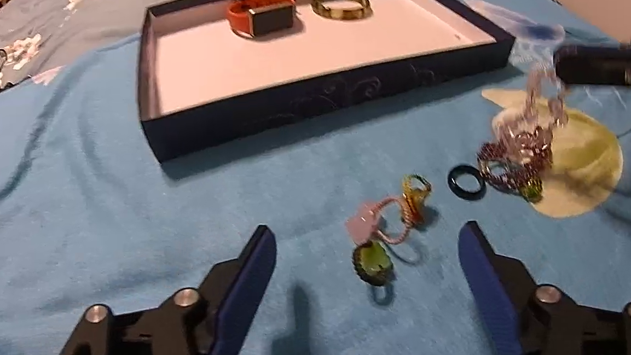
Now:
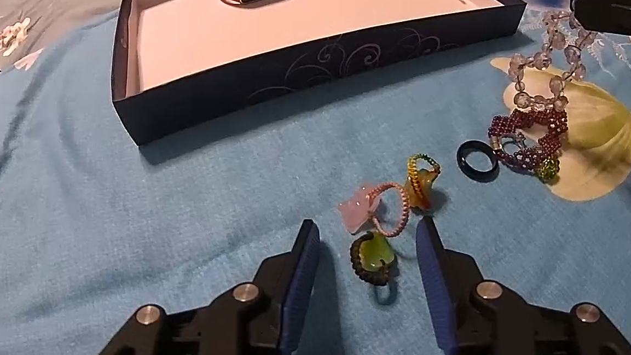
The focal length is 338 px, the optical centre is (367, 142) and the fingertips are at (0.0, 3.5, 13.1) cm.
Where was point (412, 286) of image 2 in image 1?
[406, 288]
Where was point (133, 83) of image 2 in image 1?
[154, 105]
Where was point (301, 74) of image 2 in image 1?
[309, 103]
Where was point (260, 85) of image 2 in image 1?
[271, 113]
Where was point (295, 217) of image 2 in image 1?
[302, 227]
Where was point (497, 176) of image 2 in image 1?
[484, 196]
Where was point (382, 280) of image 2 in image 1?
[380, 282]
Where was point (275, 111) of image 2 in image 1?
[285, 136]
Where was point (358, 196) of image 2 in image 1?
[362, 210]
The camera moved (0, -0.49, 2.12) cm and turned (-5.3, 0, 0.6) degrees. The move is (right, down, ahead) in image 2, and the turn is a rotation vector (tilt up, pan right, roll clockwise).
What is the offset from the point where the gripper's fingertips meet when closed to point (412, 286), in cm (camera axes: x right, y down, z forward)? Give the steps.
Same point in image 1: (406, 288)
Lens distortion: small
With the camera's turn undone = (406, 288) rotated by (5.3, 0, -0.6) degrees = (406, 252)
Parallax in y = 252 - 286 = -34 px
Pixels from centre = 252 - 142 = 110 px
Depth = (focal length * move down - pixels from centre * move ahead) / parallax = (338 * (-0.49) - 110 * 2.12) / (-34) = (-165.62 - 233.2) / (-34) = -398.82 / (-34) = 11.7 cm
Right of the camera ≈ 1.7 cm
Down from the camera ≈ 5.4 cm
Offset = (right, down, depth) - fingertips = (1.7, 5.4, 11.7) - (0.0, 3.5, 13.1) = (1.7, 1.9, -1.4) cm
Between the fingers? maybe
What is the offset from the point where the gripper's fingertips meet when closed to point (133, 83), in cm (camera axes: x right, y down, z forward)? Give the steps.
Same point in image 1: (154, 105)
Lens distortion: too large to triangulate
Depth ≈ 16.9 cm
Right of the camera ≈ -14.4 cm
Down from the camera ≈ -3.6 cm
Offset = (right, down, depth) - fingertips = (-14.4, -3.6, 16.9) - (0.0, 3.5, 13.1) = (-14.4, -7.1, 3.8) cm
Between the fingers? no
